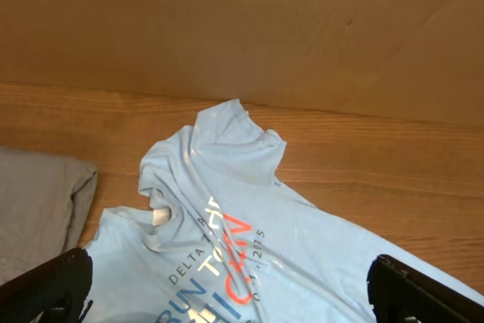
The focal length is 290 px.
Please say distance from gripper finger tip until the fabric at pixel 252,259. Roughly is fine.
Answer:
Roughly 42 cm
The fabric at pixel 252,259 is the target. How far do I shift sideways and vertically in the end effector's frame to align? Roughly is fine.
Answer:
Right: 3 cm; down: 29 cm
